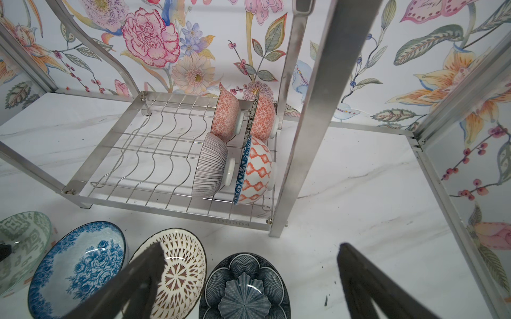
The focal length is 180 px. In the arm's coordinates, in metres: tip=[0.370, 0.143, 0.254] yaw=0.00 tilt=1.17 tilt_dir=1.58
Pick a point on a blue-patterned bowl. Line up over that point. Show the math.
Blue-patterned bowl: at (245, 291)
Where the gripper would land: (248, 290)
Error right in the picture ~ -0.004 m
Error up in the picture ~ -0.002 m
Picture right, in the arm's axes = (cos(yaw), sin(yaw)) = (cos(0.00), sin(0.00)) = (1.000, 0.000)
Picture up, in the arm's axes = (-sin(yaw), cos(yaw)) = (0.000, 1.000)
Move = error right * picture right + error up * picture up = -0.004 * (1.000, 0.000) + (-0.002) * (0.000, 1.000) = (-0.004, -0.002) m
Goal = tip + move = (0.370, 0.143) + (-0.004, -0.002) = (0.366, 0.141) m
Length of the move = sqrt((-0.004)**2 + (-0.002)**2) = 0.004 m
Lined up before the move (within 0.02 m)? 0.004 < 0.02, so yes
